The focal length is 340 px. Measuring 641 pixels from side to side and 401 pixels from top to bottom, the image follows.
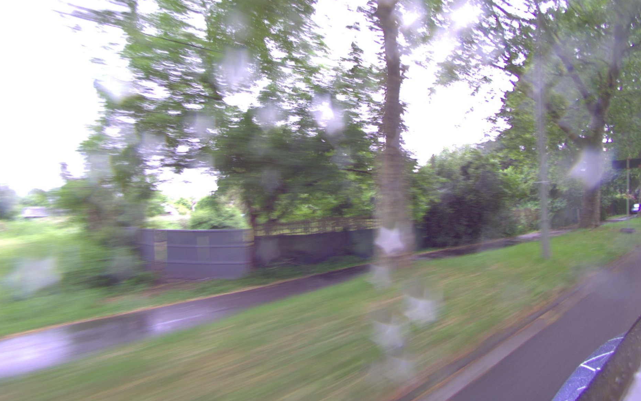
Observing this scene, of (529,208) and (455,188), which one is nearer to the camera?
(455,188)

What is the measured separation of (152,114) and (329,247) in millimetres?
8143

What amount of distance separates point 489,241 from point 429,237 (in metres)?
3.47

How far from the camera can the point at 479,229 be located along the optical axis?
63.8 feet

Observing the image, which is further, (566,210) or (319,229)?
(566,210)

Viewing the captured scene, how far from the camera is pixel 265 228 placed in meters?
13.0

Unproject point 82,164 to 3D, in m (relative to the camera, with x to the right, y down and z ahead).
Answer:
(-8.26, -1.20, 11.77)

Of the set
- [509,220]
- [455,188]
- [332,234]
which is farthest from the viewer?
[509,220]

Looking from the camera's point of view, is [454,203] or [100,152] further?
[454,203]

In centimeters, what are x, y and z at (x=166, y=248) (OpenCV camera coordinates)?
(-600, 180, 1325)

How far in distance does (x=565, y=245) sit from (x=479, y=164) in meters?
9.65

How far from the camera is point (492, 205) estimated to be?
1944 centimetres

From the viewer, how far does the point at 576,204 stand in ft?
104

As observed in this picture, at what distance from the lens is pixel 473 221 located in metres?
19.4

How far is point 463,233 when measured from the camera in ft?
62.8

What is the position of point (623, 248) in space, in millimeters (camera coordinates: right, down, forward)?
(7863, 1203, 8929)

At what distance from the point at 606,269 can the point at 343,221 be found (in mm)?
9488

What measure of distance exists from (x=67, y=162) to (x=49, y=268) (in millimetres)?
6641

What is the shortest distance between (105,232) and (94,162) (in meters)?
4.36

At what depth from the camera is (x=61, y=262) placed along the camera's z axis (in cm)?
1026

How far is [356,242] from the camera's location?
14403 mm

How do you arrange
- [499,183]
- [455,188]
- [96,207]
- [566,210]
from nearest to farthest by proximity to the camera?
[96,207]
[455,188]
[499,183]
[566,210]

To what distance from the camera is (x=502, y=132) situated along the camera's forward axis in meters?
17.1
